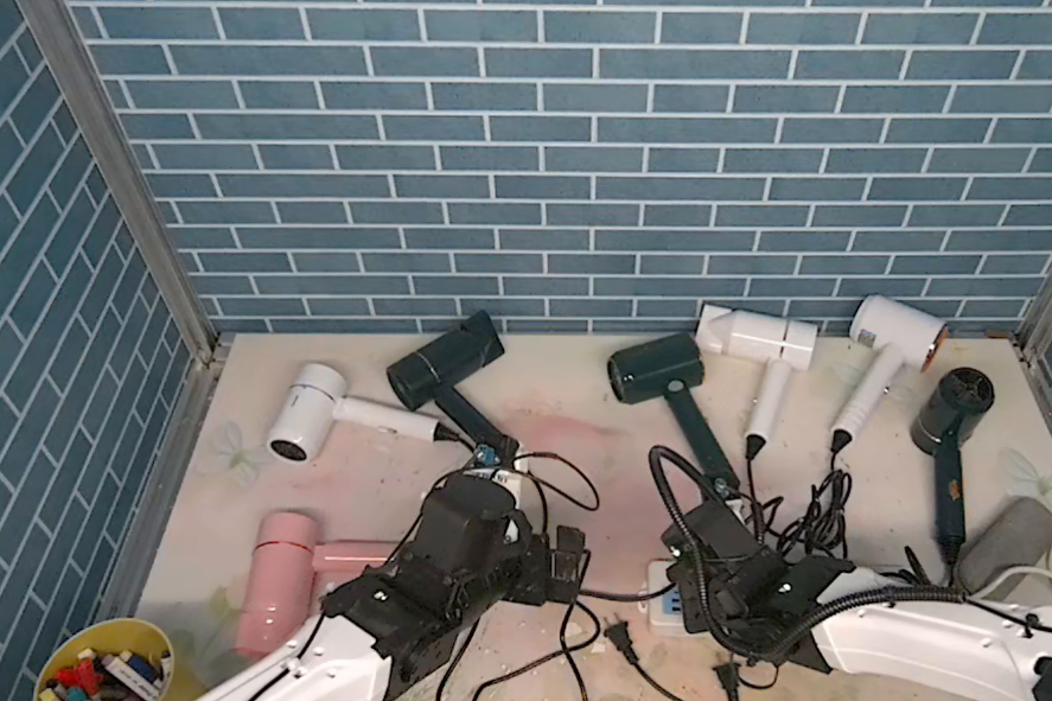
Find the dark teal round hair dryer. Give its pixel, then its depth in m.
(960, 395), 1.027 m
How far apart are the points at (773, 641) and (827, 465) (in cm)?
48.3
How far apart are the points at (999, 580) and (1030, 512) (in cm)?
12.6
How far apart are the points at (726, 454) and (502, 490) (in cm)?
46.8
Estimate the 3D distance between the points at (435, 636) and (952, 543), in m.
0.664
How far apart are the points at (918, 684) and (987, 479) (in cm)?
59.8
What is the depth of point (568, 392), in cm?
116.5
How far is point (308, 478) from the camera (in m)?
1.083
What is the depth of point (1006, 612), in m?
0.537
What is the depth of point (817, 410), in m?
1.148
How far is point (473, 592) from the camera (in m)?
0.681
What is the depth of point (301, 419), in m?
1.082
